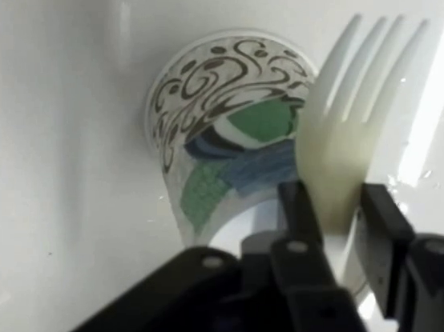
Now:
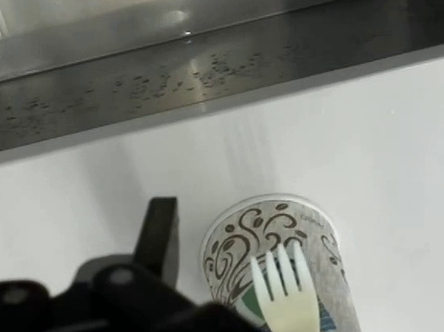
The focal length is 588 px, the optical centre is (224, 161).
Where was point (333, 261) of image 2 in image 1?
hidden
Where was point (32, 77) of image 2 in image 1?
out of view
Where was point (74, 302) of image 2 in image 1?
on the gripper
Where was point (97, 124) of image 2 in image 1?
out of view
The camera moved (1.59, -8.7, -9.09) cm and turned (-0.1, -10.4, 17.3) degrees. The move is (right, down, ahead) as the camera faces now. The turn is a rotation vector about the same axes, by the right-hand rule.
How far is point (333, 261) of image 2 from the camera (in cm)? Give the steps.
Match in image 1: hidden, so can't triangulate
Depth by eye ≈ 32.8 cm
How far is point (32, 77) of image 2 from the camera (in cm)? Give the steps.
Match in image 1: out of view, so can't triangulate
Depth by eye ≈ 47.5 cm
